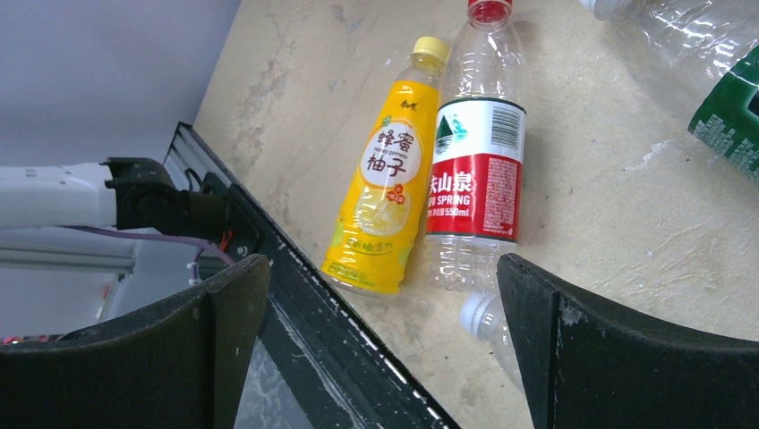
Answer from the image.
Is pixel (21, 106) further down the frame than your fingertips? no
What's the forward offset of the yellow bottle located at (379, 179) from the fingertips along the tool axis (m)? 0.127 metres
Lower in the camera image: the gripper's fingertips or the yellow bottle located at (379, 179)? the gripper's fingertips
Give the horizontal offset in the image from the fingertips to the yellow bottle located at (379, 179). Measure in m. left by 0.003 metres
